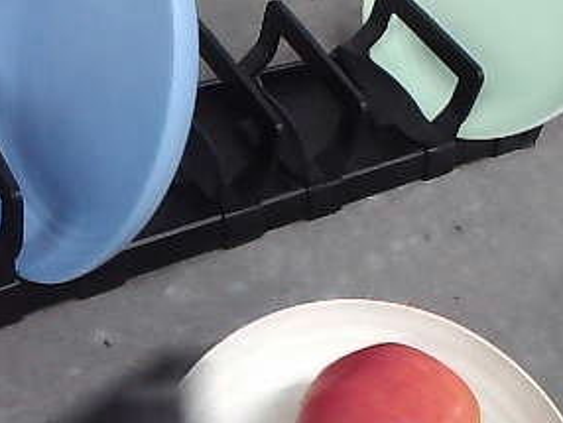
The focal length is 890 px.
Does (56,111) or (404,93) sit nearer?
(56,111)

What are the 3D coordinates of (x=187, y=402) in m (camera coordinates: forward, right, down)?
(0.110, -0.011, 0.022)

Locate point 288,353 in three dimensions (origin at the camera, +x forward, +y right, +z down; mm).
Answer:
(445, 4, 69)

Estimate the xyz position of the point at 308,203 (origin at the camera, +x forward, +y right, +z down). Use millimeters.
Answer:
(520, 15, -4)

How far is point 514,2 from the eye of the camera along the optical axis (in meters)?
0.575

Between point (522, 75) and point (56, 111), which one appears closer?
point (56, 111)

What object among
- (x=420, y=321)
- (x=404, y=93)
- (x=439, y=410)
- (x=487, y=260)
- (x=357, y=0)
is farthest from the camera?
(x=357, y=0)

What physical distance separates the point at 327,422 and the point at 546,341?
0.177 meters

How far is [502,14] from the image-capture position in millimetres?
579

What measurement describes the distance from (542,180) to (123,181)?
0.992 ft

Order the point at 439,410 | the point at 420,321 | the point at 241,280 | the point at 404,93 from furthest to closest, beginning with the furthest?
1. the point at 404,93
2. the point at 241,280
3. the point at 420,321
4. the point at 439,410

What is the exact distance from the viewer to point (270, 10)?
546mm

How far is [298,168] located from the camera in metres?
0.522

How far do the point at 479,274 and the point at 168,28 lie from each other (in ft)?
0.817

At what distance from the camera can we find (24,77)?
489 millimetres

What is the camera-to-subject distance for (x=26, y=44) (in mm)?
486

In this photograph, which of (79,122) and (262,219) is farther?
(262,219)

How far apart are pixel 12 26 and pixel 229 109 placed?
13.1 centimetres

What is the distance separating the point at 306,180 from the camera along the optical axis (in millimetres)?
515

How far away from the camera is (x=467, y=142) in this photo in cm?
56.9

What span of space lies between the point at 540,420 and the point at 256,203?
189mm

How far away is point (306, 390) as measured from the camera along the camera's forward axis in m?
0.442

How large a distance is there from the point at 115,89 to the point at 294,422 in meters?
0.175
